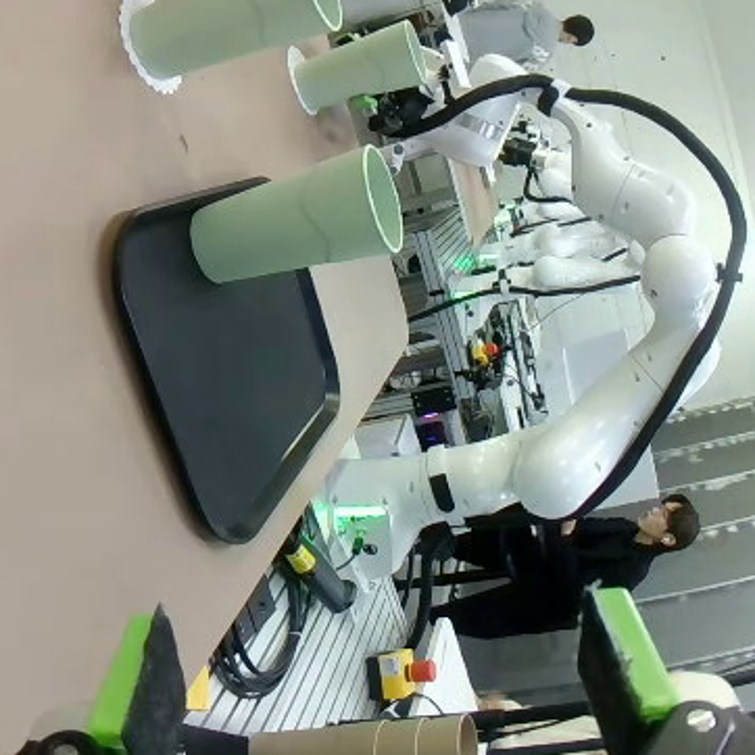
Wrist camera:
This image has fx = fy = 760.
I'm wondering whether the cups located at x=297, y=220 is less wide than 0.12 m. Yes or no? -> yes
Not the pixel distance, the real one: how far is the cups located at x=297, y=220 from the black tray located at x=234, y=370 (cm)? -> about 15 cm
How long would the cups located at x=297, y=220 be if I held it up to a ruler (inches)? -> about 7 in
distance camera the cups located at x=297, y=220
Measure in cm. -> about 56 cm
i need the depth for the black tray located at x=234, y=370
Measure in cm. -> about 63 cm
